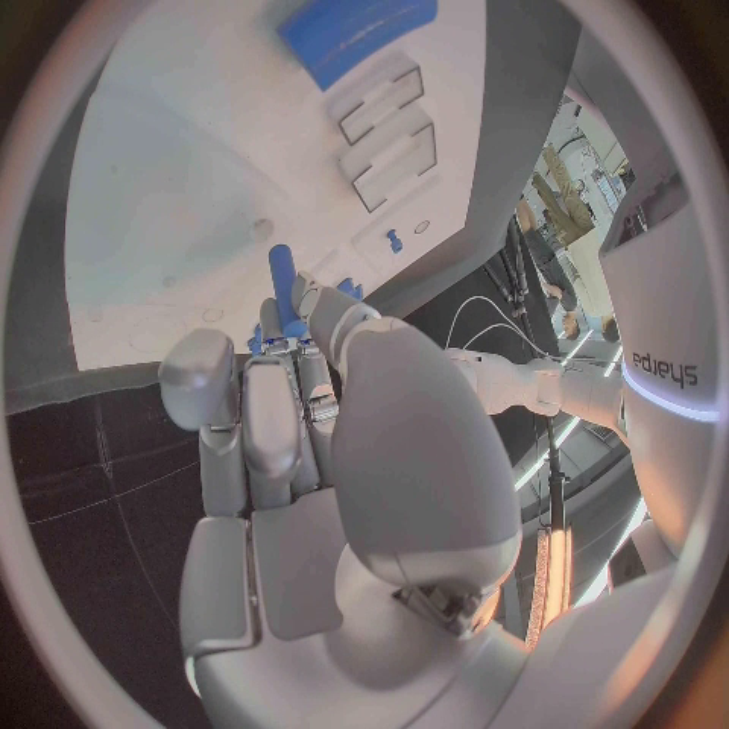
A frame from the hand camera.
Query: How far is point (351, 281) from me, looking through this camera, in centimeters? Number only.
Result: 26.5
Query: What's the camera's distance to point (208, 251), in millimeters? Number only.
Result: 123
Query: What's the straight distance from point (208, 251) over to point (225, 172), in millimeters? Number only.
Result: 57
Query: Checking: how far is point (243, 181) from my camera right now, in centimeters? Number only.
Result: 9.7
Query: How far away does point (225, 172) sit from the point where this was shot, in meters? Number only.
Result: 0.085
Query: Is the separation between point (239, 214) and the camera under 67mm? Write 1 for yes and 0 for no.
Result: 0
